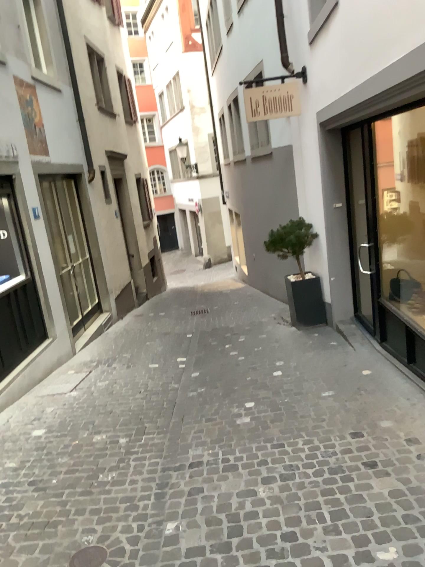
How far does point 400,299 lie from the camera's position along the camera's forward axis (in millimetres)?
4617

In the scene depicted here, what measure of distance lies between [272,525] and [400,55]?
9.00 feet

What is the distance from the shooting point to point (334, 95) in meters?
4.54

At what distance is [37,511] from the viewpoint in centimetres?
279

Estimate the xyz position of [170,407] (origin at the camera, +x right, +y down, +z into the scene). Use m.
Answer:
(-0.38, 1.12, 4.23)

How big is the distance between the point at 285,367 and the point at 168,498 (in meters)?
2.34

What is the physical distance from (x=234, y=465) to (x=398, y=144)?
337cm

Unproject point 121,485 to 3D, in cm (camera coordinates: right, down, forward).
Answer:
(-58, 128, 300)

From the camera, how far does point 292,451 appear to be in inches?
121

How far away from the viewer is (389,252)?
15.9 ft

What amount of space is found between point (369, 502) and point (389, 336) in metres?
2.50

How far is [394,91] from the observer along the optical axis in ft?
10.8

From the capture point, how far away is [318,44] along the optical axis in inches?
191

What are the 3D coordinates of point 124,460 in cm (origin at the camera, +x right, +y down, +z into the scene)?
(-63, 125, 332)

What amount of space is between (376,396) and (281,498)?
151 centimetres

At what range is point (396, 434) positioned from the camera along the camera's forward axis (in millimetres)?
3098

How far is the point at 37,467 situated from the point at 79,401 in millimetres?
1334

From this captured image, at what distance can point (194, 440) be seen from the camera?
11.4 feet
